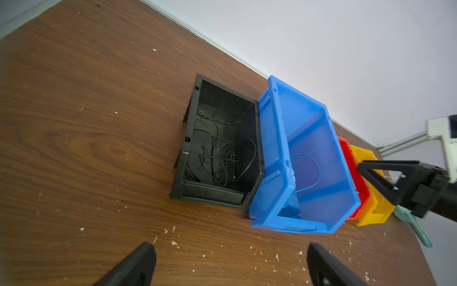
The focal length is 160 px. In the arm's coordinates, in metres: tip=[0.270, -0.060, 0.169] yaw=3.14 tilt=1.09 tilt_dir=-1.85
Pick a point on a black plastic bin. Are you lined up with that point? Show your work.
Black plastic bin: at (219, 167)
Spot straight below the gripper: (174, 254)
Gap right in the picture ~ 0.058 m
Gap up in the picture ~ 0.130 m
Picture right, in the arm's axes = (cos(yaw), sin(yaw)) = (cos(3.14), sin(3.14)) = (-1.000, 0.002)
Picture up, in the arm's axes = (-sin(yaw), cos(yaw)) = (-0.002, -1.000)
Move = gap right * picture right + gap up * picture up = 0.058 * (-1.000, 0.002) + 0.130 * (-0.002, -1.000) = (-0.058, -0.130) m
Goal = tip + move = (0.270, -0.060) + (-0.058, -0.130) = (0.212, -0.190) m
Distance to move = sqrt((-0.058)**2 + (-0.130)**2) = 0.142 m
Lined up (within 0.02 m)? 0.142 >= 0.02, so no
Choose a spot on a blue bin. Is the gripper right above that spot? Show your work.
Blue bin: at (302, 148)
Spot straight below the gripper: (174, 254)
Gap right in the picture ~ 0.245 m
Gap up in the picture ~ 0.199 m
Picture right, in the arm's axes = (cos(yaw), sin(yaw)) = (cos(3.14), sin(3.14)) = (-1.000, 0.002)
Picture up, in the arm's axes = (-sin(yaw), cos(yaw)) = (-0.002, -1.000)
Move = gap right * picture right + gap up * picture up = 0.245 * (-1.000, 0.002) + 0.199 * (-0.002, -1.000) = (-0.245, -0.199) m
Goal = tip + move = (0.270, -0.060) + (-0.245, -0.199) = (0.025, -0.259) m
Distance to move = sqrt((-0.245)**2 + (-0.199)**2) = 0.316 m
Lined up (within 0.02 m)? 0.316 >= 0.02, so no
